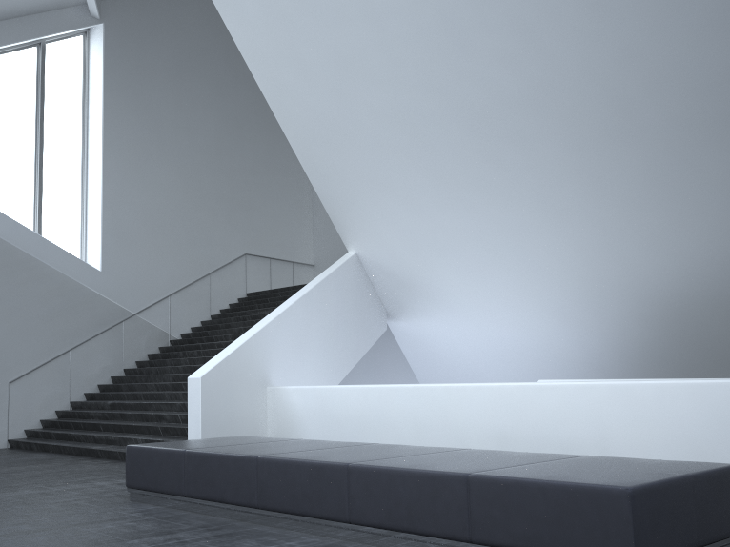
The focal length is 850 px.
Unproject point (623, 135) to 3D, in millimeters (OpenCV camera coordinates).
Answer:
(3076, -1639, 10111)

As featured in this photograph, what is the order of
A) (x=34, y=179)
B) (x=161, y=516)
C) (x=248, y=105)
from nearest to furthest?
(x=161, y=516), (x=34, y=179), (x=248, y=105)

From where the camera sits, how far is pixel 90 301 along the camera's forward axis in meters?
18.6

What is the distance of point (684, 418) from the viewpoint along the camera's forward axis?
8.38 m

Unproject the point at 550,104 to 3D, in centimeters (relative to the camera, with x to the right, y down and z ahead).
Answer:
(228, -208, 1044)

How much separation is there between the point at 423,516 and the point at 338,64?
8213 millimetres

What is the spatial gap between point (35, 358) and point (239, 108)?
973 cm

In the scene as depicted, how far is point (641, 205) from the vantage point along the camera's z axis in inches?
429

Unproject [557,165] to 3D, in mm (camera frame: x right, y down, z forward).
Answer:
(2547, -1437, 11268)

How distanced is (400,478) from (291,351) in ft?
27.7

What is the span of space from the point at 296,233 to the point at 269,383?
1258 cm

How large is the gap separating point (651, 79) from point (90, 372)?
13625 millimetres

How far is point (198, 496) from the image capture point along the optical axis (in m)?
7.75

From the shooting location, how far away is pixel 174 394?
15.4 metres

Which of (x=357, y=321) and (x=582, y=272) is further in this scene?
(x=357, y=321)

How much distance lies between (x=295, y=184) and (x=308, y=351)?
11806 millimetres

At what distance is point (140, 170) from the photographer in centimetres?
2022

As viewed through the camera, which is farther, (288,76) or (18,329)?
(18,329)

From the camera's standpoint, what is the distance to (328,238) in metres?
25.9

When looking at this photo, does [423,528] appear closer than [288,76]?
Yes

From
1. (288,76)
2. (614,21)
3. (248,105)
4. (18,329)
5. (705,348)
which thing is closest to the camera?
(614,21)

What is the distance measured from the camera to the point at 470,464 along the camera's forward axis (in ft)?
19.9

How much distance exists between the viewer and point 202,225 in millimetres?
21980
